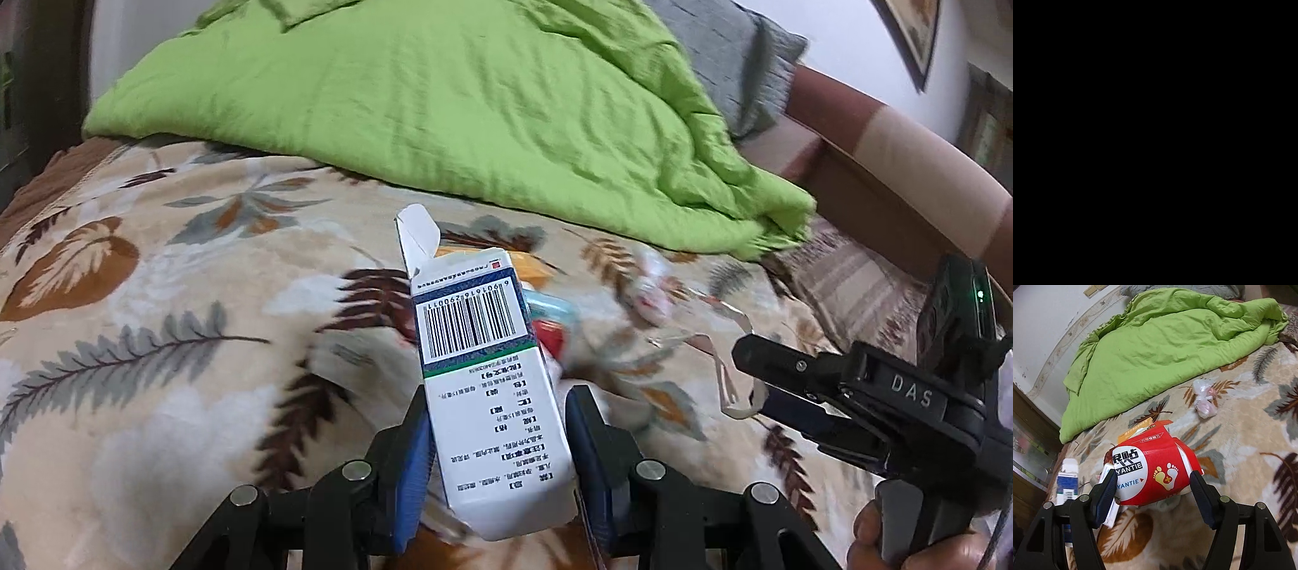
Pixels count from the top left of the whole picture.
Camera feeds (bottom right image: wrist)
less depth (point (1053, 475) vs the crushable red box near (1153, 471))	crushable red box near (1153, 471)
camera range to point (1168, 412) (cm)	34.3
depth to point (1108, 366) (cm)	49.6
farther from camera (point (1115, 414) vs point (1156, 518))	point (1115, 414)
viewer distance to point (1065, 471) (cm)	18.1
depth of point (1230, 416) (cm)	21.7
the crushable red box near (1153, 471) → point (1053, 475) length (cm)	73.7
